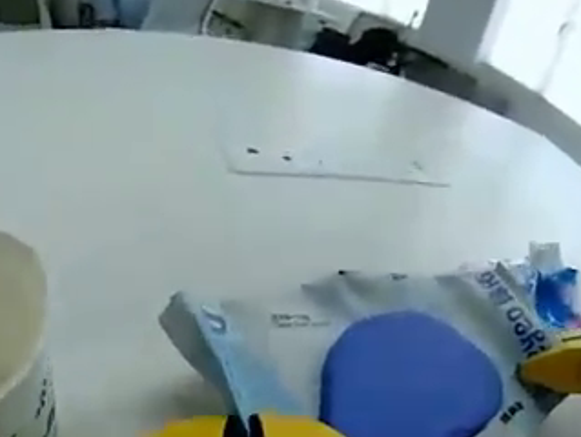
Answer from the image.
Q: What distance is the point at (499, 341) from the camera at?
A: 192 mm
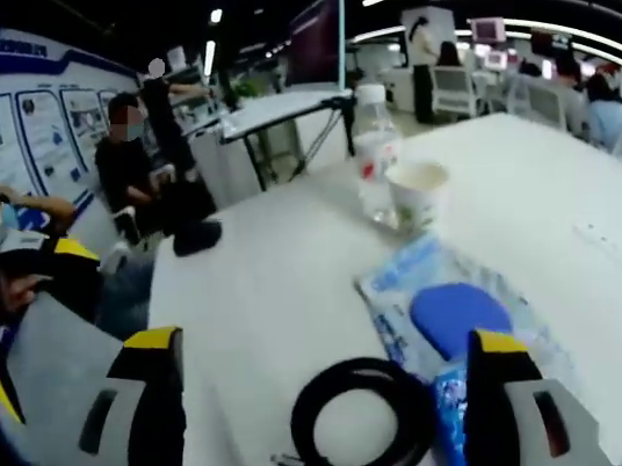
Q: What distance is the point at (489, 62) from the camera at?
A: 1917 mm
